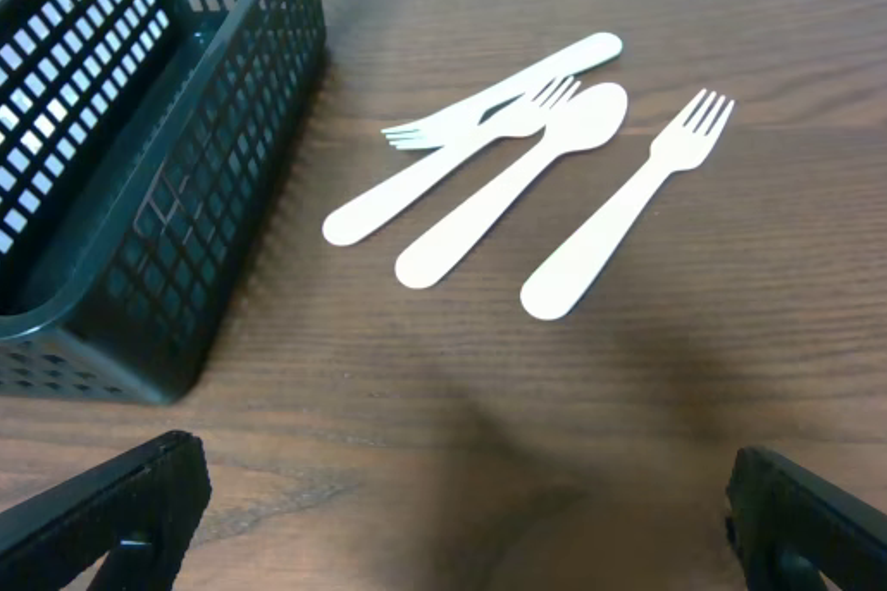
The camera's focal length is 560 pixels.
(1) How far must I translate sideways so my jaws align with the black basket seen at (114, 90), in metres?
Solution: From here, 0.202m left.
(2) If the hand keeps moving straight where it points, how far until the fingertips are level with the black basket, in metres?
Solution: 0.260m in the pointing direction.
(3) To point directly at the black basket, which way does the arm need to shift in the wrist camera view, upward or downward?
Solution: The gripper should go up.
